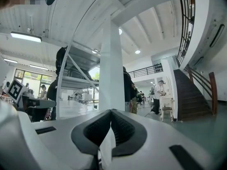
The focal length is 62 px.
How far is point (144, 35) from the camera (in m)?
4.542
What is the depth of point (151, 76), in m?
5.465
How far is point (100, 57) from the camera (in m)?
0.874
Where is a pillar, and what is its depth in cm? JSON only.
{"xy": [112, 66], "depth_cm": 69.7}
